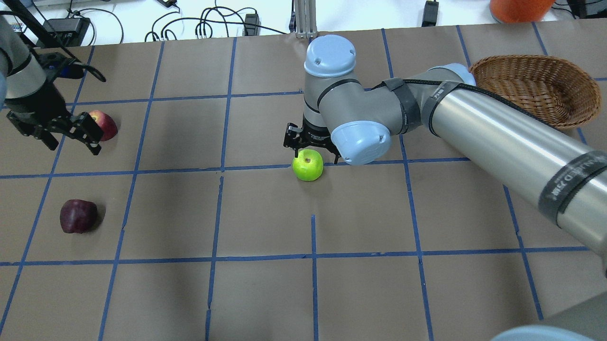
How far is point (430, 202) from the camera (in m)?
0.827
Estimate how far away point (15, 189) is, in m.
0.906
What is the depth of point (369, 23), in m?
1.187
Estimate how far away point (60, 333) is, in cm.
74.5
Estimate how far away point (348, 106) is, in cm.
46.8
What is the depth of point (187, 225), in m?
0.833
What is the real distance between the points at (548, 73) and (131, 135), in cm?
119.4
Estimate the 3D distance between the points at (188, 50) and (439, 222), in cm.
92.2
